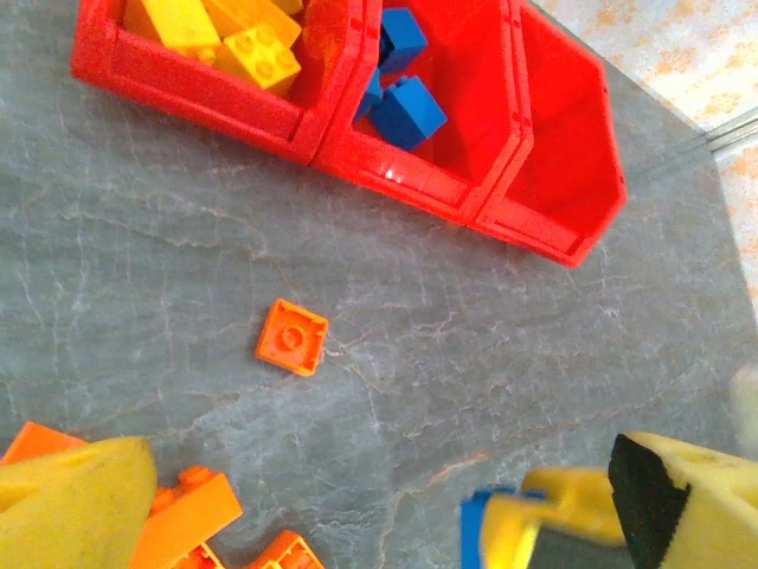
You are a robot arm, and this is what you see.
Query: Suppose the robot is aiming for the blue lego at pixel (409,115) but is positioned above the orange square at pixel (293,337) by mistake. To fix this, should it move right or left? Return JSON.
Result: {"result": "right"}
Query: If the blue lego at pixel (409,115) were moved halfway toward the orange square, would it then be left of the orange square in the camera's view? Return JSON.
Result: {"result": "no"}
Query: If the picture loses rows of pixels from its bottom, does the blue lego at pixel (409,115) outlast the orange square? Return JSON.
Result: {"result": "yes"}
